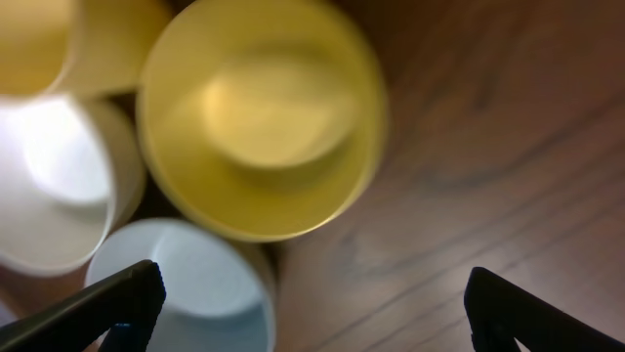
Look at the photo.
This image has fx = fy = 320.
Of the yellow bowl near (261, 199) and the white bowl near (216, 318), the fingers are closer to the yellow bowl.
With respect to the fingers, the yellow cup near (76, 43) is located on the left.
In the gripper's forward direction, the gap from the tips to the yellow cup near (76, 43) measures 5 centimetres.
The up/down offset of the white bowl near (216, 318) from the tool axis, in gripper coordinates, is 12 centimetres down.
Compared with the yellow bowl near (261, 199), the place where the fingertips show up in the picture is lower.
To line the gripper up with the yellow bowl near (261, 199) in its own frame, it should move 3 centimetres to the left and 2 centimetres down.
